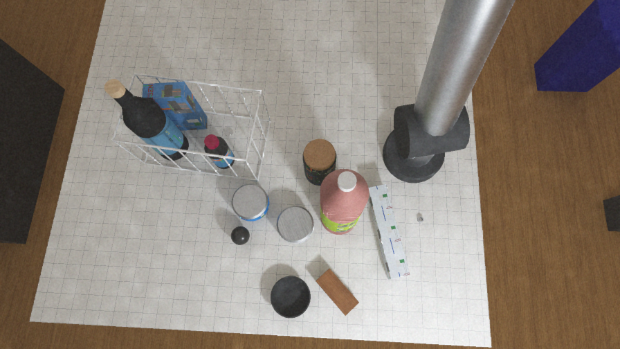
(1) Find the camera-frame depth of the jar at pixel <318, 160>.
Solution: 820 millimetres
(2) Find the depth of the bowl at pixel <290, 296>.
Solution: 867 millimetres
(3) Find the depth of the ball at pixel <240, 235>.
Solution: 871 millimetres
